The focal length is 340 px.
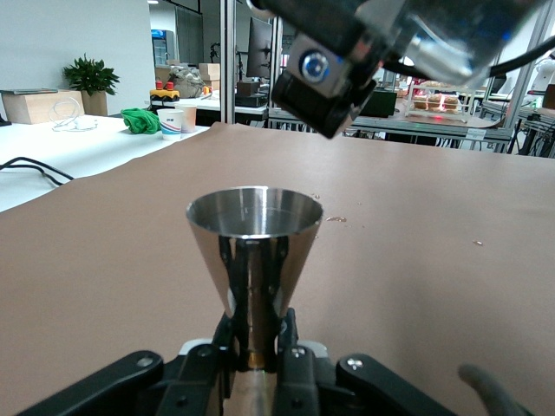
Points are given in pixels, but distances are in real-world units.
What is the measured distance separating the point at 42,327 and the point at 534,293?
498 mm

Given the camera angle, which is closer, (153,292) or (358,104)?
(358,104)

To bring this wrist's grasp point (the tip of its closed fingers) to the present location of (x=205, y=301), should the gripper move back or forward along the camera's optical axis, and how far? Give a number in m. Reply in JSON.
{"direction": "forward", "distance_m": 0.166}

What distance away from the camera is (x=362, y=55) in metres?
0.16

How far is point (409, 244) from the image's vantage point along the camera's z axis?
0.47 m

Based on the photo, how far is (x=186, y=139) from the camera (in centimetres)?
99.4

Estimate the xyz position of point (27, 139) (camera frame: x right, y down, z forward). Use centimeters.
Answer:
(-69.7, -20.0, 91.8)

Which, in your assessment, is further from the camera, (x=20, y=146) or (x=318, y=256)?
(x=20, y=146)

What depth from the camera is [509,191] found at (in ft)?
2.32

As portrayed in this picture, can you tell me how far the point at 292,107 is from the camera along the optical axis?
18.7 centimetres

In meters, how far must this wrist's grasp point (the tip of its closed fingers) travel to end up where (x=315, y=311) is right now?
0.17

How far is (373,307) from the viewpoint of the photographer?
0.34 m

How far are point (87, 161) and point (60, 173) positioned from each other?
172 millimetres

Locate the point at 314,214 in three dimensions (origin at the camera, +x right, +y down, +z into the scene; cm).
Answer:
(1.2, 0.1, 11.7)

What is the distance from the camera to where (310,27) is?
0.508 feet

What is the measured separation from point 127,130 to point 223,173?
1.953 feet

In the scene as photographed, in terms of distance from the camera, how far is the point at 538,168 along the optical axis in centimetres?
91.5

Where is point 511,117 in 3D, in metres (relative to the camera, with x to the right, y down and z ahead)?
(1.078, -0.440, 1.553)

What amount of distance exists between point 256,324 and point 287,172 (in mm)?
642

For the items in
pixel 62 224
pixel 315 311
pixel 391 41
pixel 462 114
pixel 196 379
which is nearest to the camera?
pixel 196 379

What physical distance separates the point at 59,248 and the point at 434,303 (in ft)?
1.42

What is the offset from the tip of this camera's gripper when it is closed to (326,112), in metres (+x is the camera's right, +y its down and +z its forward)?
(0.035, -0.116, 0.017)

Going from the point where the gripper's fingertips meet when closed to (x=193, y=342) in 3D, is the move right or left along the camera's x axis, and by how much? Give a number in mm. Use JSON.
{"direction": "left", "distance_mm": 25}

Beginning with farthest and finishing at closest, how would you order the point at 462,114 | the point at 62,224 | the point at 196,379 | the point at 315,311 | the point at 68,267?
1. the point at 462,114
2. the point at 62,224
3. the point at 68,267
4. the point at 315,311
5. the point at 196,379

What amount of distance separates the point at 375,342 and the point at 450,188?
1.727 feet

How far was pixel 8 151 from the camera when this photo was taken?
79.8 cm
